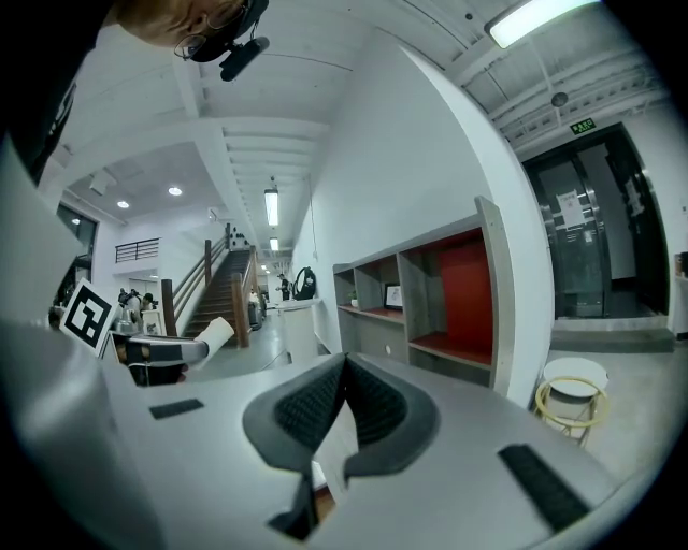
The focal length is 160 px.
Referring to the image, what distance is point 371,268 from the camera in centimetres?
79.0

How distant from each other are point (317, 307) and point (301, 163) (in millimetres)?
2095

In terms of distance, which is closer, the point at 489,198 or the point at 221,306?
the point at 489,198

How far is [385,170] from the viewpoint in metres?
0.702

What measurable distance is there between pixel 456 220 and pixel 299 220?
10.727ft

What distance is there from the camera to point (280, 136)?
1.477 meters

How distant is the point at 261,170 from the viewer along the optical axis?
1941 mm

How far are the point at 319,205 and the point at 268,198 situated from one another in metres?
0.934

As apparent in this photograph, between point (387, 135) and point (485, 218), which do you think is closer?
point (485, 218)

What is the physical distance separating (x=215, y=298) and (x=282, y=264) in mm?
2257

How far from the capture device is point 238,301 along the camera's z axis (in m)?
2.499

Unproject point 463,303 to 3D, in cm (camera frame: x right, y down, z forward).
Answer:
(30.3, 7.8, 37.6)

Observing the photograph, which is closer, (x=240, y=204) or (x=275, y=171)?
(x=275, y=171)

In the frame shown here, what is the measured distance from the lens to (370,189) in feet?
2.756

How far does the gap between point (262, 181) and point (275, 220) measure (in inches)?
32.55

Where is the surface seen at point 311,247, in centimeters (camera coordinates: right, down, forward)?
(-57.5, -39.9, 240.7)

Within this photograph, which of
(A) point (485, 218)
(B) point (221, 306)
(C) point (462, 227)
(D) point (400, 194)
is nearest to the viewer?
(A) point (485, 218)

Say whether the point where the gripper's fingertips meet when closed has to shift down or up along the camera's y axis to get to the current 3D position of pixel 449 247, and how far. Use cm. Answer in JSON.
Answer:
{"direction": "up", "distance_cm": 12.7}

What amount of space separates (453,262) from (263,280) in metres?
5.658

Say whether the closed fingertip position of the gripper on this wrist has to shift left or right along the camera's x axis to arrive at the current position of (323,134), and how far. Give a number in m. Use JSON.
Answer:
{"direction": "left", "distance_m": 0.295}

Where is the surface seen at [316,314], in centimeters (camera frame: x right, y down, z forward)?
(-49.3, 60.9, 239.1)

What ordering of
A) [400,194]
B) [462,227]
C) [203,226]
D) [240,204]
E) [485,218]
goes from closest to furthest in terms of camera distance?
1. [485,218]
2. [462,227]
3. [400,194]
4. [240,204]
5. [203,226]

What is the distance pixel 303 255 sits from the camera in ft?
10.032

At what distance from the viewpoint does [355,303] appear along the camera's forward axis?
85.1 cm

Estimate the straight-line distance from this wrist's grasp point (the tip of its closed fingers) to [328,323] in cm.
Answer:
181.9

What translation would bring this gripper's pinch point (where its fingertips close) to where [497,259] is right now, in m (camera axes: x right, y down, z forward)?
(0.279, -0.080, 0.132)

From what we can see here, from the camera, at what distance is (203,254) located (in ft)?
12.946
